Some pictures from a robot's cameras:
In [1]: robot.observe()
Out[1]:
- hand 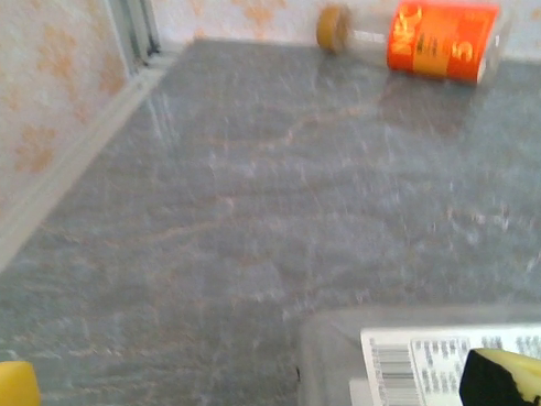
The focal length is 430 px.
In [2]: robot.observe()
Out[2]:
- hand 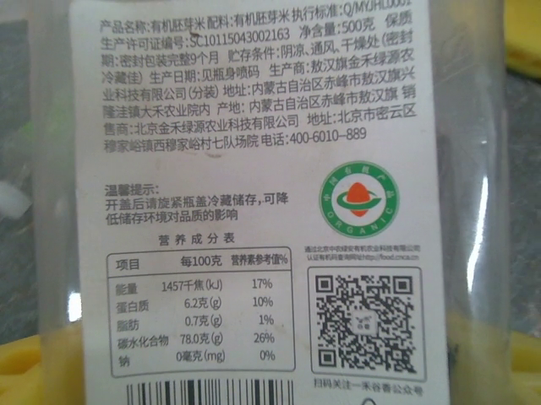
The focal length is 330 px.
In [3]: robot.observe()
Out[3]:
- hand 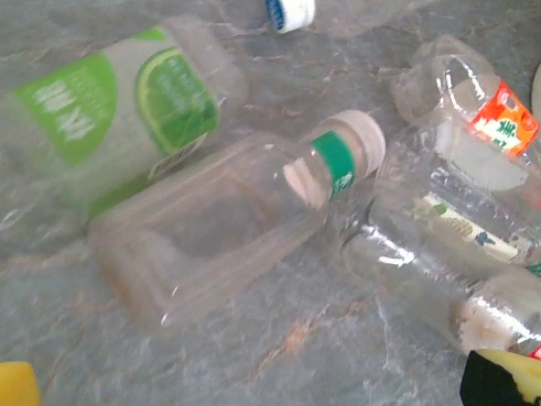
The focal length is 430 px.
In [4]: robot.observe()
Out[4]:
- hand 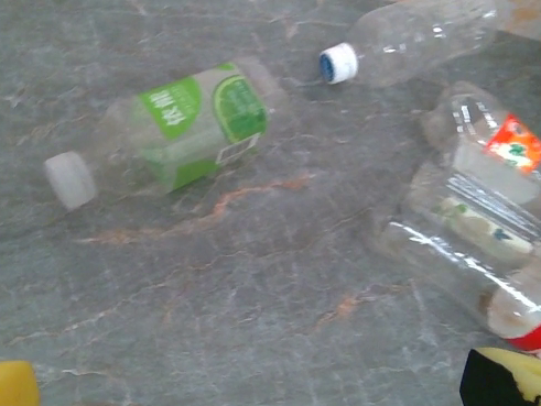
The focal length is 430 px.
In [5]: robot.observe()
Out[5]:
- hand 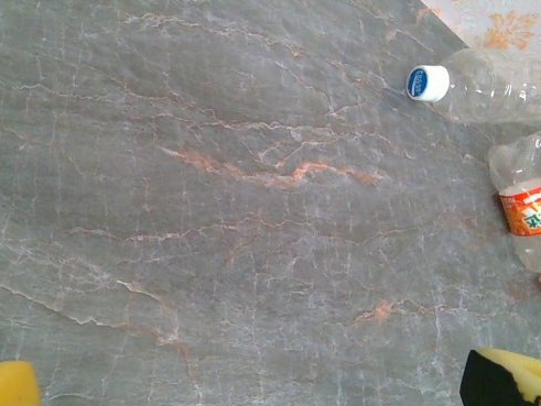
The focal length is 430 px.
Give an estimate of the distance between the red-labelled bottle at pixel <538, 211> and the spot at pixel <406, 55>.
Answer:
about 185 millimetres
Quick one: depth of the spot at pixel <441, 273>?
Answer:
about 356 millimetres
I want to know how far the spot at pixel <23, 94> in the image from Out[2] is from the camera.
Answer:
about 378 millimetres
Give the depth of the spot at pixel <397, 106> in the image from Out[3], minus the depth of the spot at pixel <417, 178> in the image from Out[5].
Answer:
-65 millimetres
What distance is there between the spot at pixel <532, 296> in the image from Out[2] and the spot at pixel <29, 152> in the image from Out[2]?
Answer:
about 552 millimetres
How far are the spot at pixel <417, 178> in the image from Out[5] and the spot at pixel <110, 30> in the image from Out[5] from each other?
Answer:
about 264 millimetres
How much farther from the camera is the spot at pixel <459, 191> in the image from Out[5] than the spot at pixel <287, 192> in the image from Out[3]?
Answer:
208 millimetres
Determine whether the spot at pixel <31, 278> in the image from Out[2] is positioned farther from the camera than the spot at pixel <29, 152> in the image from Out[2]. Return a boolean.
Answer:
false
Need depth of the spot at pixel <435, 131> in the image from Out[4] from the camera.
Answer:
about 371 millimetres
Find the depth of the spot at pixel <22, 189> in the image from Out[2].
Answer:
about 322 millimetres
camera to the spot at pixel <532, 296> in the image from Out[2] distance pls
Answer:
about 349 millimetres
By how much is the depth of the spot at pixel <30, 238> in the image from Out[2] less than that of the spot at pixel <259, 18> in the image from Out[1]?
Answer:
167 millimetres
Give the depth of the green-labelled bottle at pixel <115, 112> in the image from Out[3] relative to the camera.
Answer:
about 174 millimetres
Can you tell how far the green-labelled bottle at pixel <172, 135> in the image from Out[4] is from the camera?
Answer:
about 257 millimetres
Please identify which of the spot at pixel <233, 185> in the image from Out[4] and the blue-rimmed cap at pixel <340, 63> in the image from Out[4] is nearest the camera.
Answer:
the spot at pixel <233, 185> in the image from Out[4]
